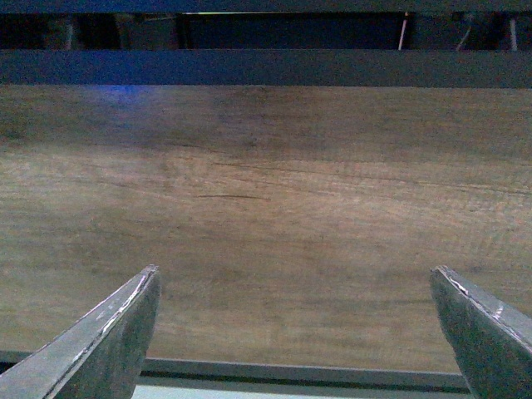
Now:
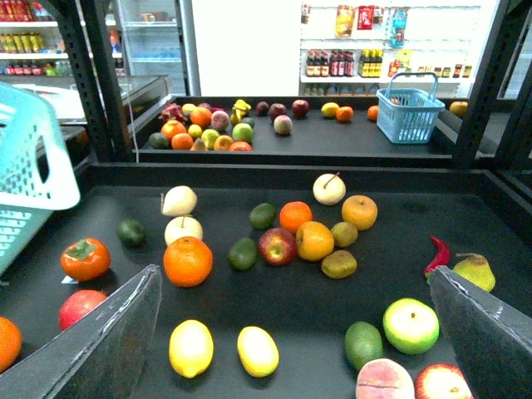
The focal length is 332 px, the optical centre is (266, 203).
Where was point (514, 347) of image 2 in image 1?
on the gripper
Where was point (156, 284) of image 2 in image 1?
on the gripper
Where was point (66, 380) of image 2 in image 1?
on the gripper
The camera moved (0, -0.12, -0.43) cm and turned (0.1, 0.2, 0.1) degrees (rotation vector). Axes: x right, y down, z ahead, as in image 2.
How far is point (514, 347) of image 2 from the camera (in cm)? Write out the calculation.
Match in image 1: it moves with the camera, so can't triangulate
Depth ≈ 7.0 cm
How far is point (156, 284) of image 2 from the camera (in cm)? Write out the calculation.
Match in image 1: it moves with the camera, so can't triangulate
Depth ≈ 9.9 cm
